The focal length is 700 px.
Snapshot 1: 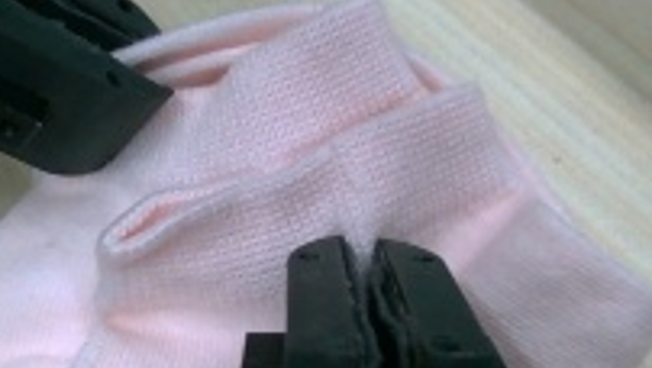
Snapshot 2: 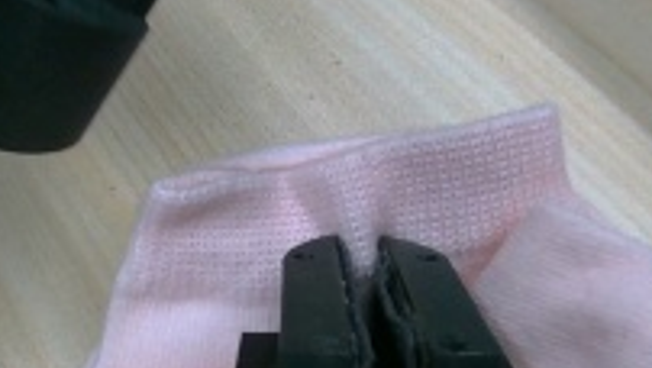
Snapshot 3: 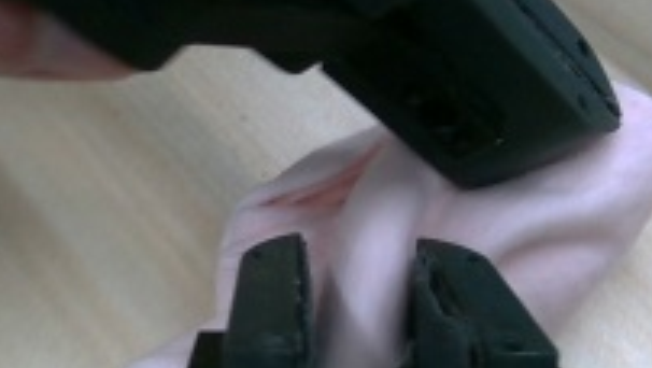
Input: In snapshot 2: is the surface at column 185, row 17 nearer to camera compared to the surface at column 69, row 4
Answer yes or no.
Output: no
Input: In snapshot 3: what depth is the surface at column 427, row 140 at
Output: Roughly 101 mm from the viewpoint.
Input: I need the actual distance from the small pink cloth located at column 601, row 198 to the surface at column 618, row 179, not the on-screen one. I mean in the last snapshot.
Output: They're about 3 mm apart.
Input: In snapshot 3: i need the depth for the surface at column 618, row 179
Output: 92 mm, roughly.
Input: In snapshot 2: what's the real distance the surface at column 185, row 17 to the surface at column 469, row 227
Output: Best guess: 90 mm.
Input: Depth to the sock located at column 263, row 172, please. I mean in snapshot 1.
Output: I'd estimate 101 mm.
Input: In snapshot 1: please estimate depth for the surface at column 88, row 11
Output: Estimated at 116 mm.
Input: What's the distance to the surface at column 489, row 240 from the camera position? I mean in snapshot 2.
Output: Roughly 97 mm.
